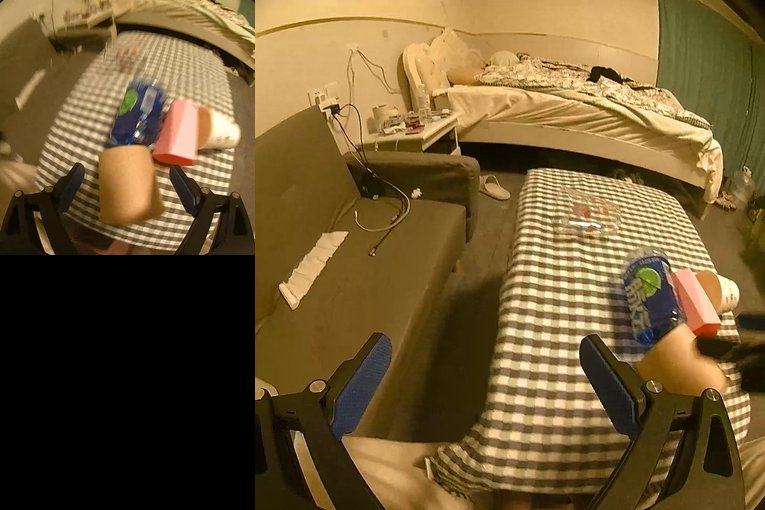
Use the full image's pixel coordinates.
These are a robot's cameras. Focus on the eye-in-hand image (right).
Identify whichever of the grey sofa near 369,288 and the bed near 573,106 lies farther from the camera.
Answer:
bed
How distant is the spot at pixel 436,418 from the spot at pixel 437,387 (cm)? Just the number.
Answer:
10.4
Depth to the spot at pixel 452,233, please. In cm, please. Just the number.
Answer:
71.8
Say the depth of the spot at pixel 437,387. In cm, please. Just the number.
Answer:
64.8
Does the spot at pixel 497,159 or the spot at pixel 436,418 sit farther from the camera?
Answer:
spot at pixel 497,159
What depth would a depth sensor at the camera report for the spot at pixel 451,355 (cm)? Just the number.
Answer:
73.0
